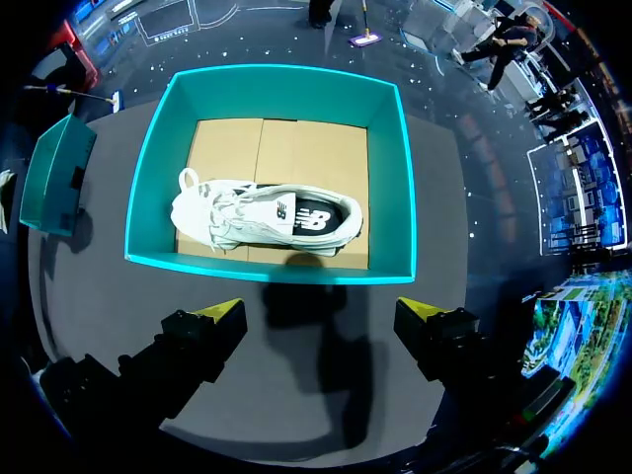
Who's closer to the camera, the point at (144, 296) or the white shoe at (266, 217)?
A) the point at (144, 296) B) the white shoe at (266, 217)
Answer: B) the white shoe at (266, 217)
